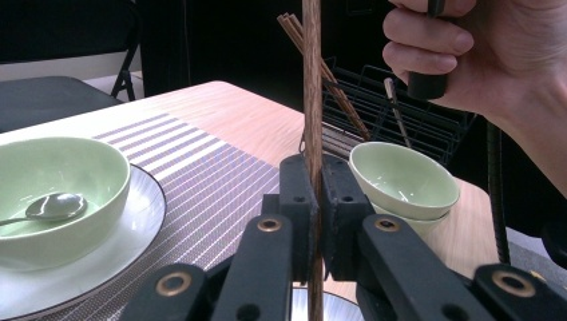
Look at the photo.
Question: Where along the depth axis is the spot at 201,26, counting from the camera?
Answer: 139.6 centimetres

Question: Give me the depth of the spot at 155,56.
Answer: 141.4 centimetres

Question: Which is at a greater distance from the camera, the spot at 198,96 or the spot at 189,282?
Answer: the spot at 198,96

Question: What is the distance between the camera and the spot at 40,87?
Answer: 94.2 centimetres

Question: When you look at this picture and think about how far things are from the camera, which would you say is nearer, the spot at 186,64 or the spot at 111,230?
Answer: the spot at 111,230

